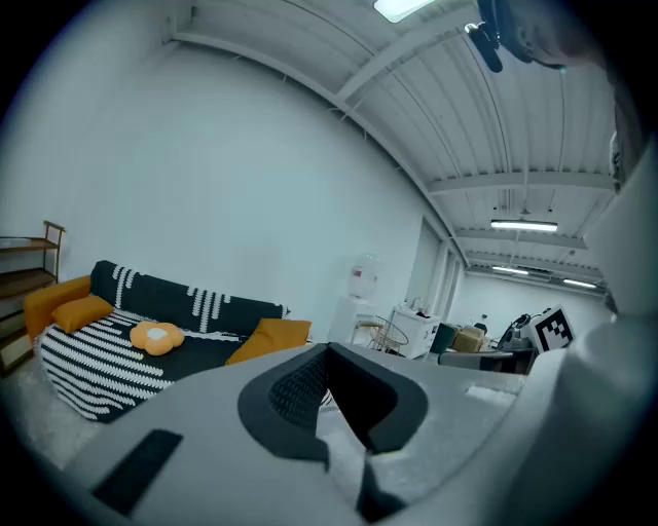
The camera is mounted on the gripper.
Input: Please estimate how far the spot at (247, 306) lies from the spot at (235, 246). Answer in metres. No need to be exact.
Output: 0.48 m.
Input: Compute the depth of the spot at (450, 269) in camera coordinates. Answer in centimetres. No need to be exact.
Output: 406 cm.
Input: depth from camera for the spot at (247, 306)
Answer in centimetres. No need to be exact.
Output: 113 cm.
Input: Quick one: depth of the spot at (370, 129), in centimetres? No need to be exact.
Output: 149 cm.
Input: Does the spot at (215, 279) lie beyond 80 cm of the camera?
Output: Yes.
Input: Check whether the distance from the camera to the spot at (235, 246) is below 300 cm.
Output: Yes.
